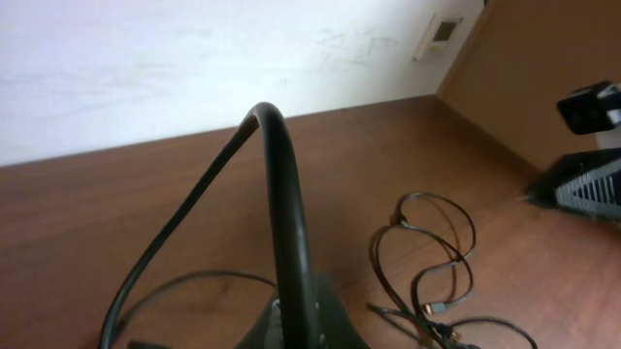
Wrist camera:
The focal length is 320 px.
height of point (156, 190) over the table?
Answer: approximately 0.00m
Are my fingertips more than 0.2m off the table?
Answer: yes
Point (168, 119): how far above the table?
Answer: approximately 0.04m
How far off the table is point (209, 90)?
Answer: approximately 0.09m
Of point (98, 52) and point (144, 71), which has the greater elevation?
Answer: point (98, 52)
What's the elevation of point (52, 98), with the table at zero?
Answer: approximately 0.10m
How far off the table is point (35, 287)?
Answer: approximately 0.00m
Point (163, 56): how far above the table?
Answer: approximately 0.16m
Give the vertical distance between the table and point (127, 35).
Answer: approximately 0.19m
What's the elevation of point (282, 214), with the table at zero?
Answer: approximately 0.36m
